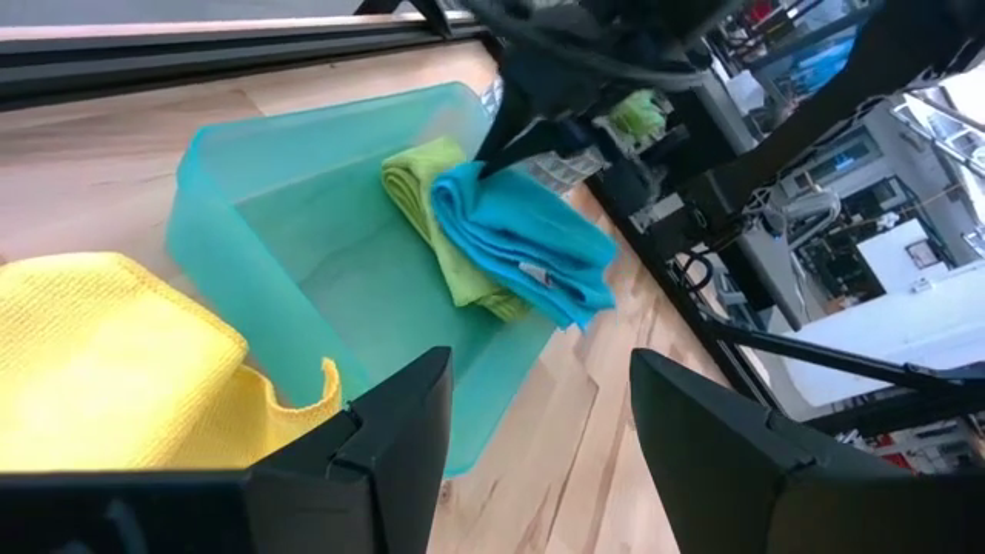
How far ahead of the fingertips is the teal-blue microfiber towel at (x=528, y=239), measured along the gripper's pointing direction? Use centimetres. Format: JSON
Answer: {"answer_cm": 24.4}
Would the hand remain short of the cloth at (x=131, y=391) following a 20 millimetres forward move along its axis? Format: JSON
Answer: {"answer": true}
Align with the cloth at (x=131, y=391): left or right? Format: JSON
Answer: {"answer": "left"}
